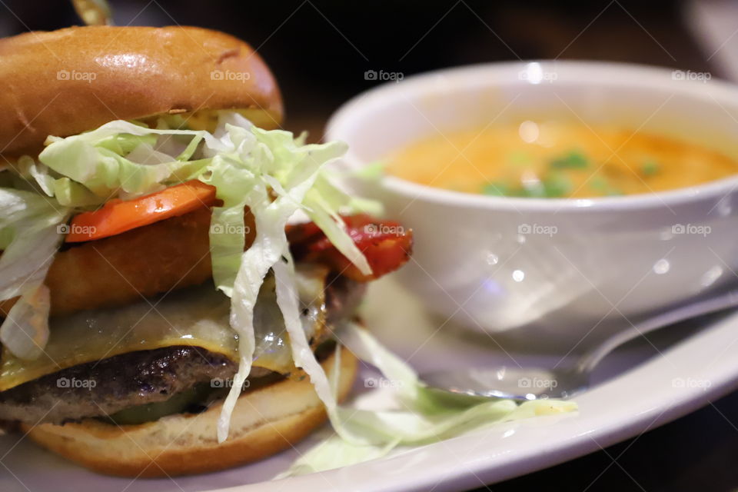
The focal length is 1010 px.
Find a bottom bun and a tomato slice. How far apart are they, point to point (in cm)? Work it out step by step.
Bottom bun: at (198, 431), depth ≈ 31.4 cm
Tomato slice: at (140, 211), depth ≈ 29.6 cm
Offset across the image ≈ 7.0 cm
Depth offset = 31.4 - 29.6 = 1.8 cm
Total distance = sqrt(offset across the image^2 + depth offset^2) = sqrt(7.0^2 + 1.8^2) = 7.2 cm
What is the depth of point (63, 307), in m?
0.308
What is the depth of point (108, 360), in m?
0.306
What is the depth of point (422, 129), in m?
0.454
